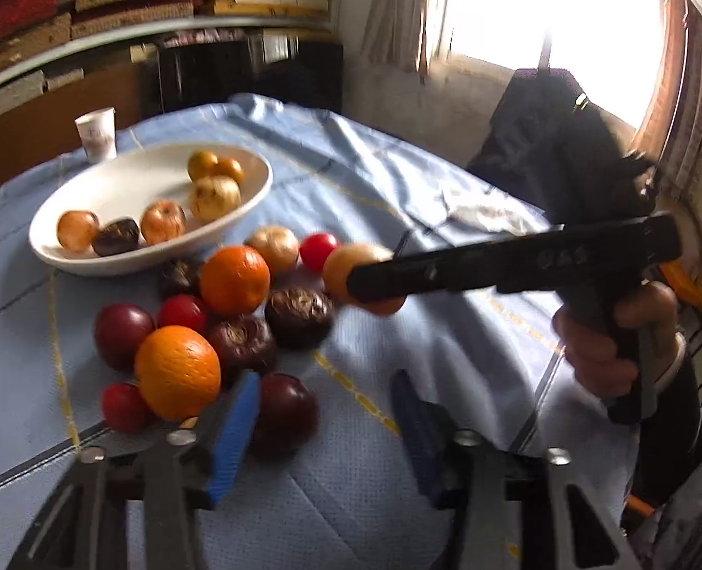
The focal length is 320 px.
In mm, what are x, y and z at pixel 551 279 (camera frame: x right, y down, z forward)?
(70, -3, 95)

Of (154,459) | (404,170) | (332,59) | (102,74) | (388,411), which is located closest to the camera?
(154,459)

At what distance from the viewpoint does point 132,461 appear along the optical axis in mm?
62

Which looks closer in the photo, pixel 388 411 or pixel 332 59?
pixel 388 411

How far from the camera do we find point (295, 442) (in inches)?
4.87

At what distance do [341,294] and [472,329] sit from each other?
104 mm

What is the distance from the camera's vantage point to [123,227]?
0.198 meters

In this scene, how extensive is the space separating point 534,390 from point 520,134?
0.157m

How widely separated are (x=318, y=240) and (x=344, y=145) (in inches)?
11.13

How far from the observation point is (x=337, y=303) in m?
0.217

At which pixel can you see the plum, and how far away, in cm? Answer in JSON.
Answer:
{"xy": [284, 413], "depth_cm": 12.4}

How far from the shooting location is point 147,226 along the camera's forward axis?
201 millimetres

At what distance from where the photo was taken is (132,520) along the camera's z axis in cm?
9.0

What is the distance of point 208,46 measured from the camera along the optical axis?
0.916 metres

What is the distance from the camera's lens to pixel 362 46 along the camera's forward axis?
133.4 cm

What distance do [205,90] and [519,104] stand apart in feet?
4.360

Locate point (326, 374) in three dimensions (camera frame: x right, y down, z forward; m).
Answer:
(-0.013, 0.050, 0.173)

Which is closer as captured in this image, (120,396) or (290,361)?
(120,396)
